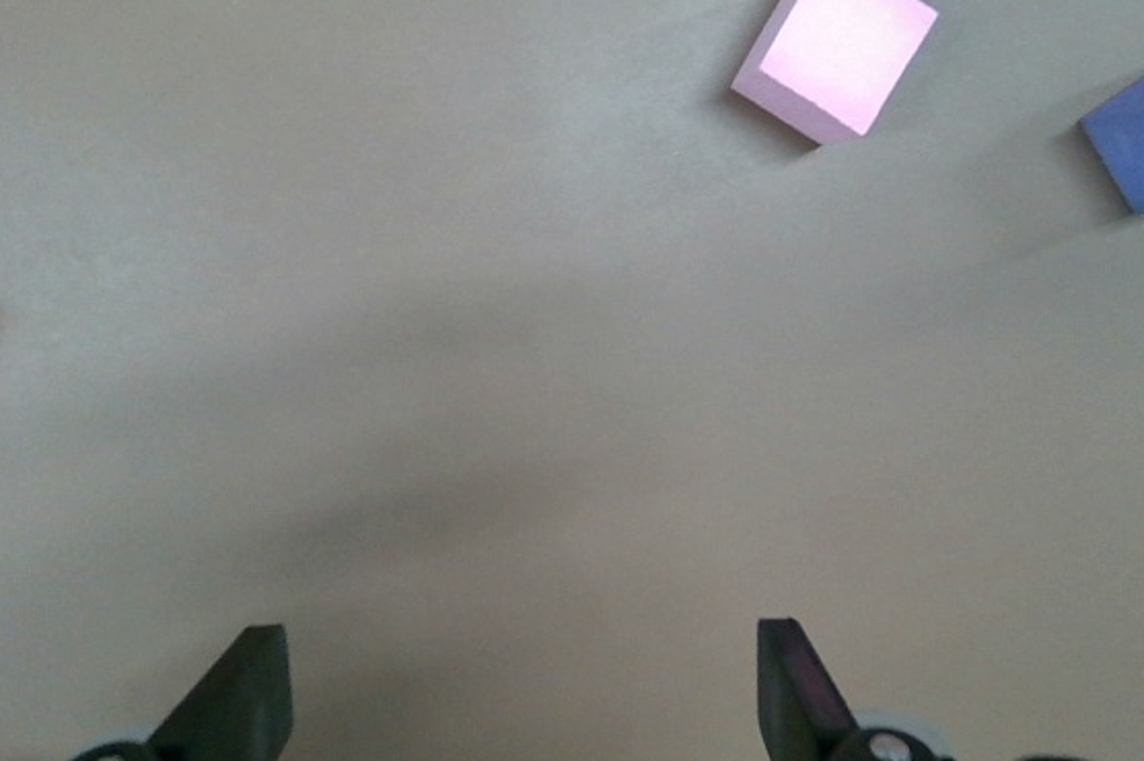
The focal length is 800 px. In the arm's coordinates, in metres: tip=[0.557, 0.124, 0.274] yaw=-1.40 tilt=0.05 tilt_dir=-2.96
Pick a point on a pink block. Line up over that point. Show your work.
Pink block: at (832, 52)
Spot straight below the gripper: (553, 364)
Offset right in the image ≈ 0.128 m
Offset up in the image ≈ 0.153 m
Image right, in the arm's axes = (cos(yaw), sin(yaw)) = (cos(-1.40), sin(-1.40)) = (0.170, -0.985)
Image up, in the arm's axes = (-sin(yaw), cos(yaw)) = (0.985, 0.170)
Move = offset right * image right + offset up * image up = 0.128 * (0.170, -0.985) + 0.153 * (0.985, 0.170) = (0.172, -0.100) m
New position = tip + move = (0.557, 0.124) + (0.172, -0.100) = (0.729, 0.024) m
Distance to move = sqrt(0.172^2 + (-0.100)^2) = 0.199 m
Lined up to begin with (within 0.02 m)? 0.199 >= 0.02, so no
